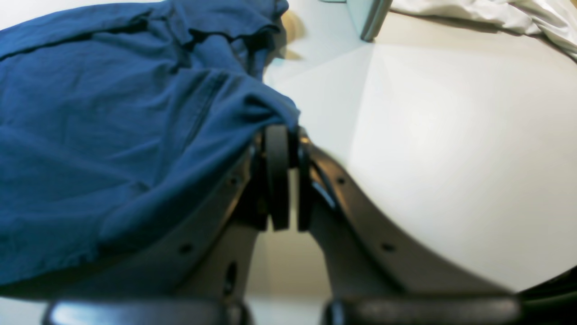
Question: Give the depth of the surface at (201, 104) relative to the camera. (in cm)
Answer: 25.0 centimetres

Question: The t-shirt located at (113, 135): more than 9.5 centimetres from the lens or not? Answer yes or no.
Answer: yes

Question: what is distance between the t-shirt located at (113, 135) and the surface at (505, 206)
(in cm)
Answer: 42.1 centimetres

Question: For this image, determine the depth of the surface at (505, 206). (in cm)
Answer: 27.5 centimetres

